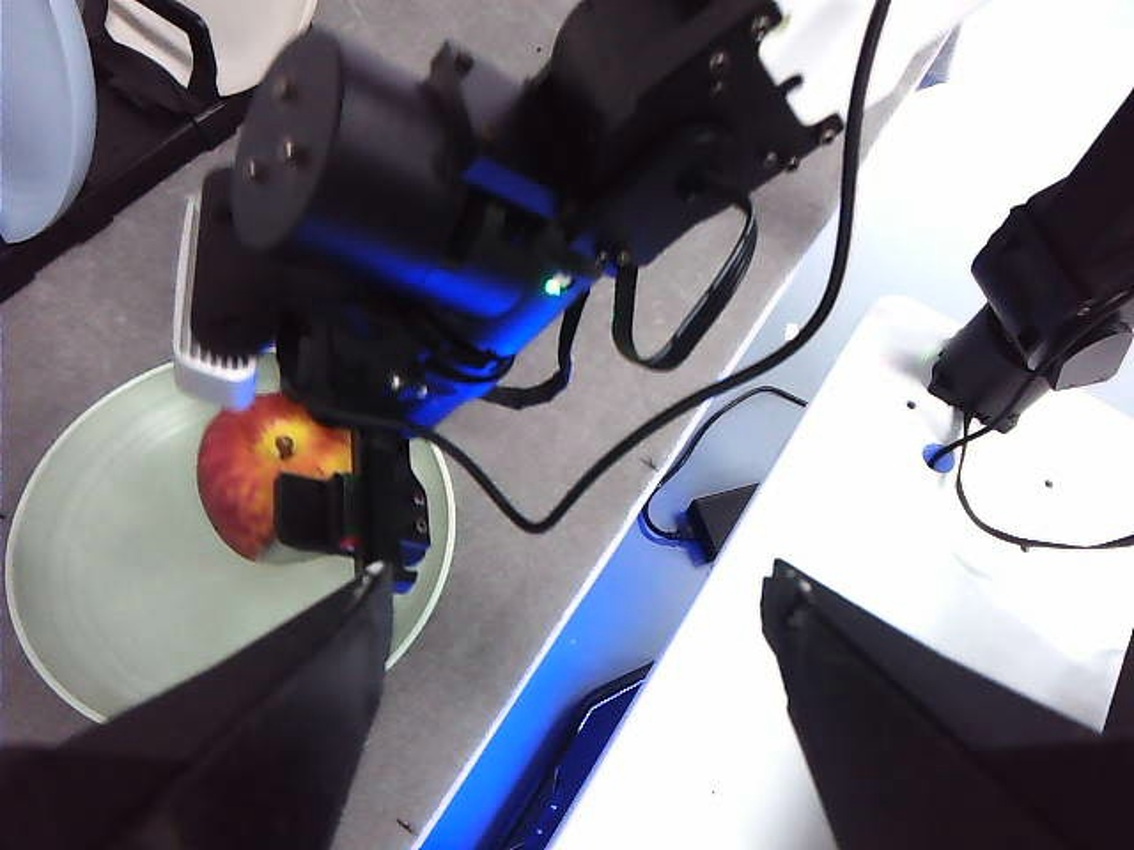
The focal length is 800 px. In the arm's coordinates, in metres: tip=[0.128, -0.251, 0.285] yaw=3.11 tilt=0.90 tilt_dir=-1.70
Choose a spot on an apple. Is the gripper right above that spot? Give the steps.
Apple: at (273, 438)
Where the gripper would land: (502, 794)
Gap right in the image: about -0.106 m
Gap up in the image: about 0.125 m
Image right, in the arm's axes = (cos(yaw), sin(yaw)) = (cos(3.11), sin(3.11)) = (-1.000, 0.032)
Image up, in the arm's axes = (-sin(yaw), cos(yaw)) = (-0.032, -1.000)
Move = gap right * image right + gap up * image up = -0.106 * (-1.000, 0.032) + 0.125 * (-0.032, -1.000) = (0.102, -0.128) m
Target = tip + move = (0.128, -0.251) + (0.102, -0.128) = (0.230, -0.379) m
Length of the move = sqrt(0.102^2 + (-0.128)^2) = 0.164 m
Lined up (within 0.02 m)? 0.164 >= 0.02, so no
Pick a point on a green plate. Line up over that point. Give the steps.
Green plate: at (132, 597)
Where the gripper would land: (502, 794)
Gap right in the image: about -0.180 m
Gap up in the image: about 0.082 m
Image right, in the arm's axes = (cos(yaw), sin(yaw)) = (cos(3.11), sin(3.11)) = (-1.000, 0.032)
Image up, in the arm's axes = (-sin(yaw), cos(yaw)) = (-0.032, -1.000)
Move = gap right * image right + gap up * image up = -0.180 * (-1.000, 0.032) + 0.082 * (-0.032, -1.000) = (0.177, -0.088) m
Target = tip + move = (0.128, -0.251) + (0.177, -0.088) = (0.305, -0.339) m
Length of the move = sqrt(0.177^2 + (-0.088)^2) = 0.198 m
Lined up before the move (within 0.02 m)? 0.198 >= 0.02, so no
